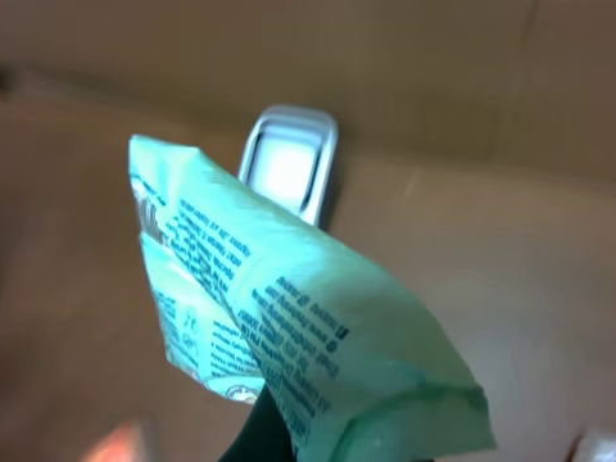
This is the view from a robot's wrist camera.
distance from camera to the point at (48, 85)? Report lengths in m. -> Looks like 0.661 m.
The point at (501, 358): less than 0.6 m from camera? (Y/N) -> Y
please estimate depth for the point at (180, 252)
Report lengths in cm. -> Roughly 9.9 cm from the viewpoint.
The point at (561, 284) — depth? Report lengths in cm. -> 37.6 cm.
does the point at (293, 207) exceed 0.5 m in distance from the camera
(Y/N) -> N
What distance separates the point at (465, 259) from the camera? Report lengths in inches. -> Roughly 16.0 in.
